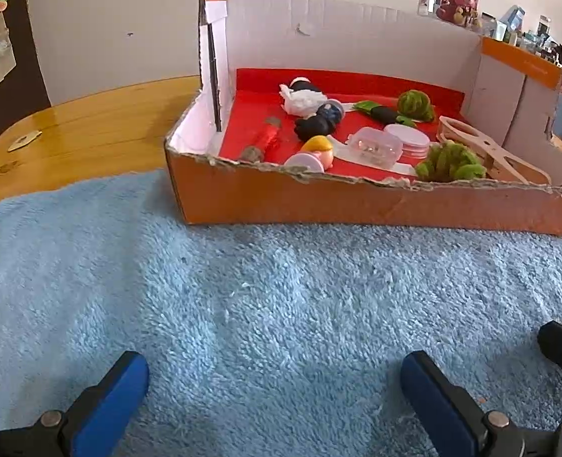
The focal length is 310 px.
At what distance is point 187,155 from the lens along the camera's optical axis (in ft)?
0.415

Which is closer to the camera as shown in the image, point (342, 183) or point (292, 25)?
point (342, 183)

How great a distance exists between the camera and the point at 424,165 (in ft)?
0.609

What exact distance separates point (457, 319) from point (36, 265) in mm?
233

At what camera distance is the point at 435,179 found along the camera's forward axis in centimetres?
18.5

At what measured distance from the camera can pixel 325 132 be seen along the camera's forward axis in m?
0.214

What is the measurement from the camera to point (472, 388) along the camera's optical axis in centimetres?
9.9

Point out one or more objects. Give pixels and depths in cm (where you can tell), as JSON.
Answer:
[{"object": "clear plastic container", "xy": [373, 146]}, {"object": "fluffy light-blue towel", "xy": [253, 299], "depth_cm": 13.1}]

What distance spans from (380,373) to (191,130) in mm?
155

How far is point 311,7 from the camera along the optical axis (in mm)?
246

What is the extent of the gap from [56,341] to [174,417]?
0.236 feet

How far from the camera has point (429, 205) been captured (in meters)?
0.143

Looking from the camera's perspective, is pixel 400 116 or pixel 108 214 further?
pixel 400 116

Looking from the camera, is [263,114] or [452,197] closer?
[452,197]

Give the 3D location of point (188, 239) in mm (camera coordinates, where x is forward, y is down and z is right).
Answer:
(155, 5, -48)

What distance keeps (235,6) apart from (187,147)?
0.193 m

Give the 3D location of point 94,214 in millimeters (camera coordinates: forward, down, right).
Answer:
(171, -12, -119)

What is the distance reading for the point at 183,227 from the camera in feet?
0.530
